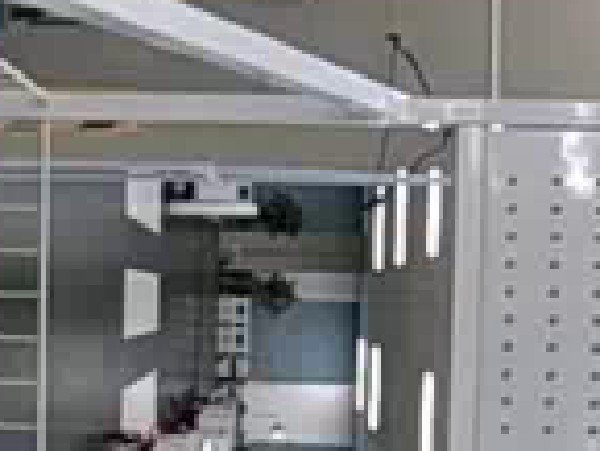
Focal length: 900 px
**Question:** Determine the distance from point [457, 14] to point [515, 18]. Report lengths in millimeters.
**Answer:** Point [515, 18] lies at a distance from point [457, 14] of about 133 millimeters.

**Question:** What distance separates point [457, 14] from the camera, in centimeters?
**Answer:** The estimated depth of point [457, 14] from the camera is 222.7 centimeters.

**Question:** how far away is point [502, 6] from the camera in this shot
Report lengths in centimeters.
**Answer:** The estimated depth of point [502, 6] from the camera is 222.7 centimeters.

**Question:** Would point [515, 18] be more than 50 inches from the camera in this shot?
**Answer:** yes

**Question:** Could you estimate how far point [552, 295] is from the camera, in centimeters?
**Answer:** Looking through the camera, point [552, 295] is about 54.6 centimeters away.

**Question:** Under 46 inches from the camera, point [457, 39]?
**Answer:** no

